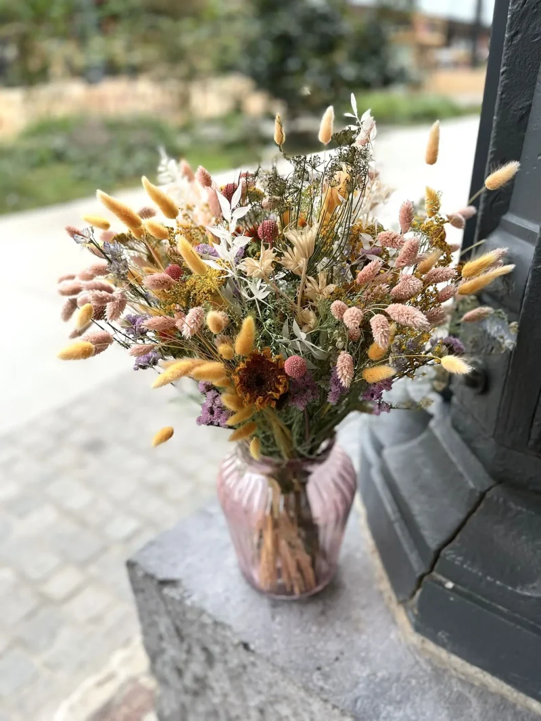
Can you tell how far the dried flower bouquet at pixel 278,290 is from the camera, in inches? approx. 28.1 in
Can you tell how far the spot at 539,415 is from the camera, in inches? approx. 33.5 in
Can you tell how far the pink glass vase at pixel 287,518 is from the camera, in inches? approx. 35.4 in
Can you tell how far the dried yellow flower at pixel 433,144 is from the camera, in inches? approx. 28.8 in
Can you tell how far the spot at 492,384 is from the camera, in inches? approx. 35.4 in
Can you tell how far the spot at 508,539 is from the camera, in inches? approx. 34.8 in
